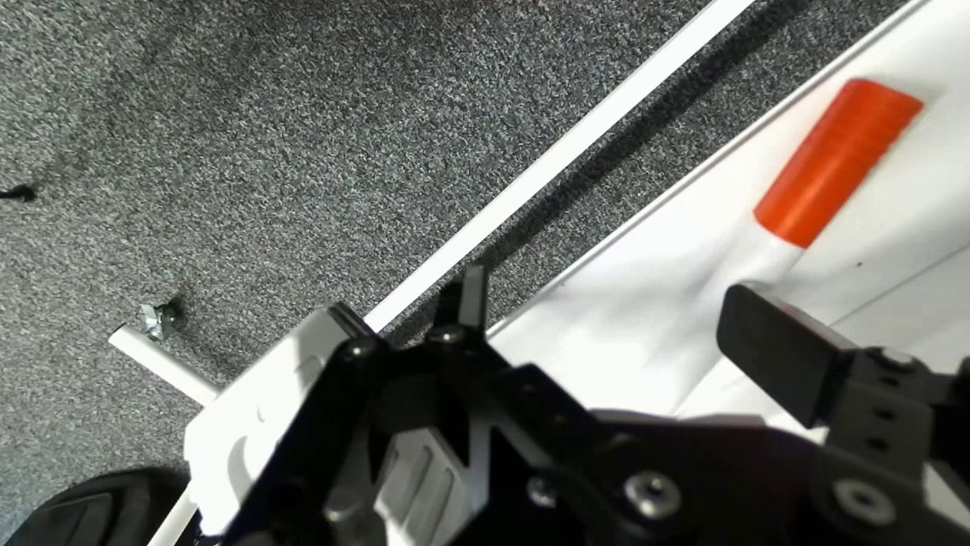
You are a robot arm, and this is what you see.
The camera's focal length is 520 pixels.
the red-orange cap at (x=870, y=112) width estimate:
1.9 centimeters
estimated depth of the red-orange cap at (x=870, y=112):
13.7 centimeters
